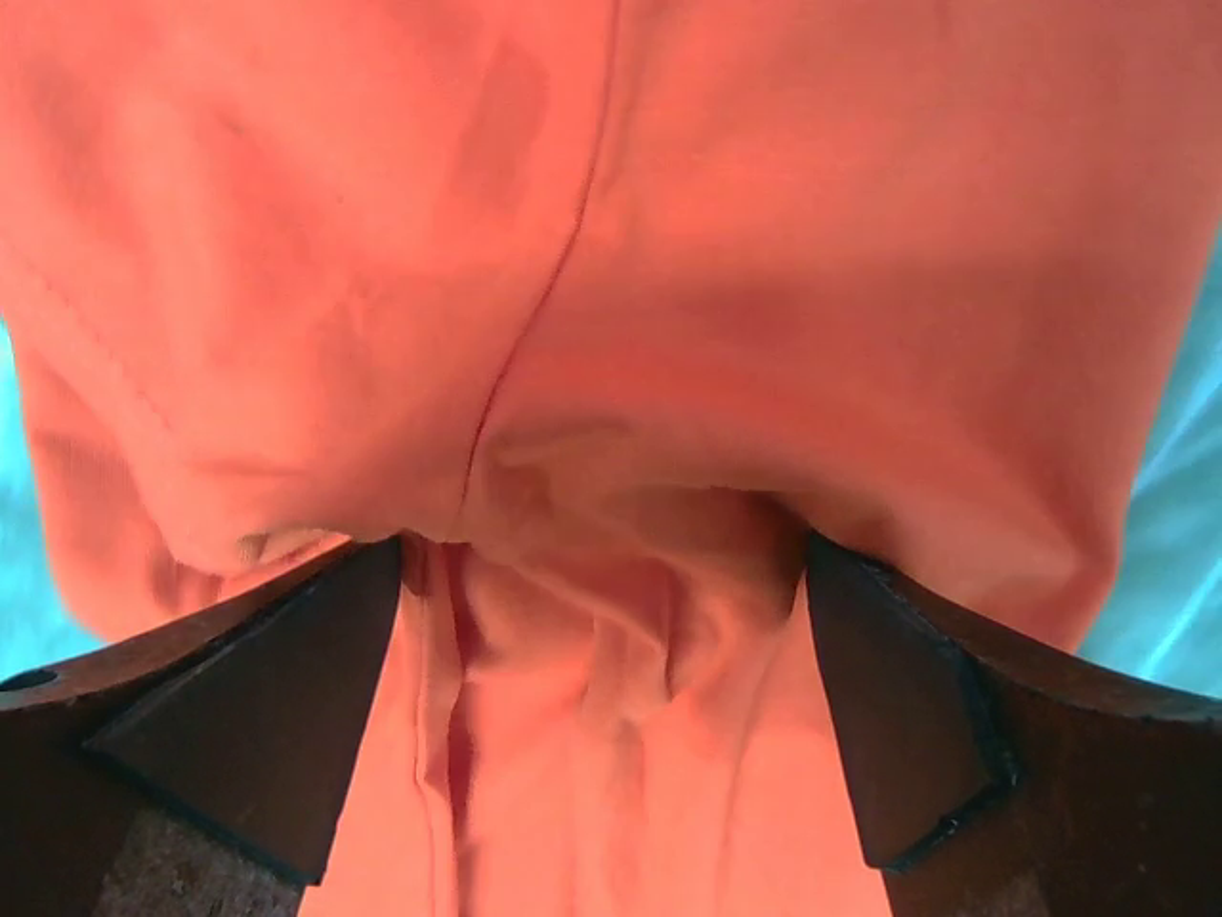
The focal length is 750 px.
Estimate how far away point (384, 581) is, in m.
0.140
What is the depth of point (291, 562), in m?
0.150
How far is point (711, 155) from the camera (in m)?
0.121
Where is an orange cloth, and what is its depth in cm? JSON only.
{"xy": [596, 295], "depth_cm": 13.0}
